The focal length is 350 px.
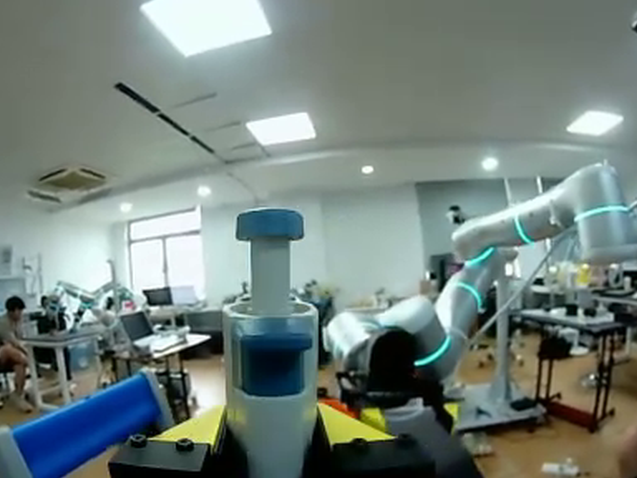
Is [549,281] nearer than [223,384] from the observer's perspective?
No

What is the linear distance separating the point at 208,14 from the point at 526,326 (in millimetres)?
5756

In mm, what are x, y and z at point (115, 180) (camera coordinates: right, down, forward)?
(-2632, -842, 4054)

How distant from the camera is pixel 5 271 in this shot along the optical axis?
3.224 metres

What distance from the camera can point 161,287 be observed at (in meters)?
5.575

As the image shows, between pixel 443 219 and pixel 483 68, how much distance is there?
333.4cm

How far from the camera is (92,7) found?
129.5 cm

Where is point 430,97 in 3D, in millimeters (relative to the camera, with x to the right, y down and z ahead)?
(1074, -1333, 3010)

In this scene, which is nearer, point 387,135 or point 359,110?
point 359,110

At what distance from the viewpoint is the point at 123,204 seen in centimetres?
490.1

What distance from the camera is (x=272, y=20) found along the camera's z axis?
6.038 feet

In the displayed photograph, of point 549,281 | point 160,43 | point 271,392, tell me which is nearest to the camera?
point 271,392

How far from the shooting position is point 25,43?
1.304 metres

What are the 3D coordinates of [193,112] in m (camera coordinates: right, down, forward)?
(-1.056, -1.140, 2.817)

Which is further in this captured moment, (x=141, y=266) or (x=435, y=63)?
(x=141, y=266)

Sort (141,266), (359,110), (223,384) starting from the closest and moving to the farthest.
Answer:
1. (359,110)
2. (223,384)
3. (141,266)

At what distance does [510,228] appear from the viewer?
0.746 metres

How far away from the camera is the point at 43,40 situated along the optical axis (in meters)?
1.361

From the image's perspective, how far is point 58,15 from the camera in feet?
4.054

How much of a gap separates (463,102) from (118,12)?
297.7 cm

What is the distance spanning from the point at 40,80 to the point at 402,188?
506.0 cm

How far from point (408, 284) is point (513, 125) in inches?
113.85

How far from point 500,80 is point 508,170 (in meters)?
2.905
